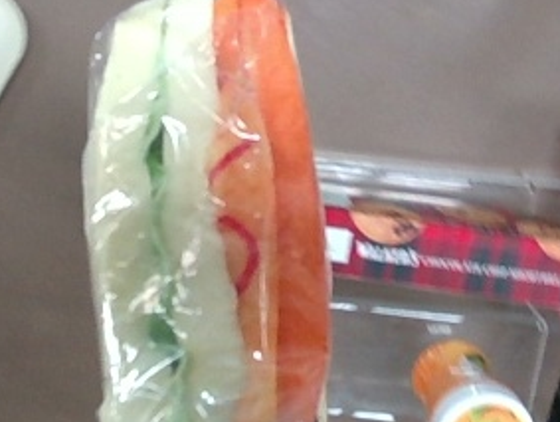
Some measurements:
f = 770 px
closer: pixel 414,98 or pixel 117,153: pixel 117,153
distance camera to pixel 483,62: 21.5 inches
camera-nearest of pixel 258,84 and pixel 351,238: pixel 258,84
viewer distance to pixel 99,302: 5.5 inches
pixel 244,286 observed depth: 5.4 inches
